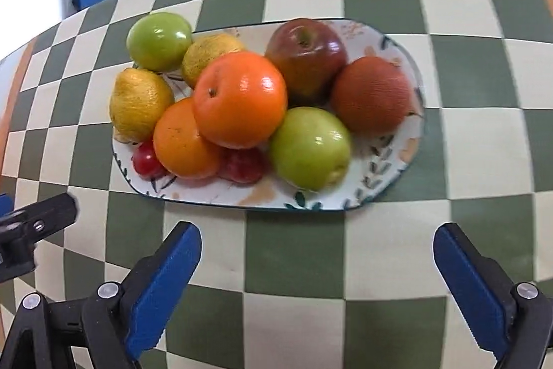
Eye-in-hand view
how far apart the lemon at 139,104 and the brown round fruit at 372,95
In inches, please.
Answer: 6.9 in
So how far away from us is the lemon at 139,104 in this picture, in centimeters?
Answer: 21.2 cm
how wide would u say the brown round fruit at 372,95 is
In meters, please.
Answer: 0.053 m
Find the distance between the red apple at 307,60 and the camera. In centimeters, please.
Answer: 20.0 cm
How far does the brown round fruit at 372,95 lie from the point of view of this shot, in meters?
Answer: 0.191 m
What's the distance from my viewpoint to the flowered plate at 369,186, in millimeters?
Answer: 210 mm
